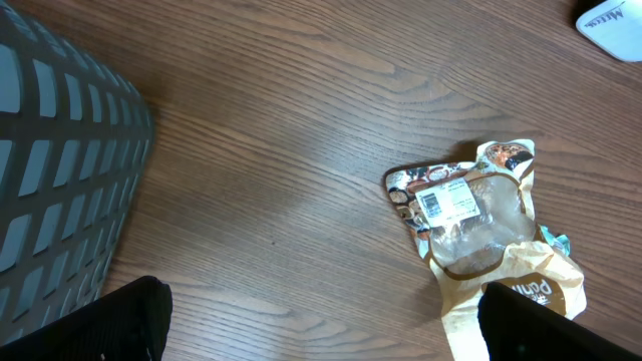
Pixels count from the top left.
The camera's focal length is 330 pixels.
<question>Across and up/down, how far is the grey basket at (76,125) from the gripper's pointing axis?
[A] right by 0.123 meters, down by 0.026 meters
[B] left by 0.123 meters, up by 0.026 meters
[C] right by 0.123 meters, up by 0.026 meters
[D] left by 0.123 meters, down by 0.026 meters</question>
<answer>B</answer>
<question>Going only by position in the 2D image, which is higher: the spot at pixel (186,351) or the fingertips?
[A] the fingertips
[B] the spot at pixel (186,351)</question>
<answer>A</answer>
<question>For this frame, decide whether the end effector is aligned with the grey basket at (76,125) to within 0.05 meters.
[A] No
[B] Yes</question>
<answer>A</answer>
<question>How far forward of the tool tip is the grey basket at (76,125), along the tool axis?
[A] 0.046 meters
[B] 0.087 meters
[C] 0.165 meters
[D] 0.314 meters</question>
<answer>B</answer>
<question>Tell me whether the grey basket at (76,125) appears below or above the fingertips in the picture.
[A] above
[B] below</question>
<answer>A</answer>
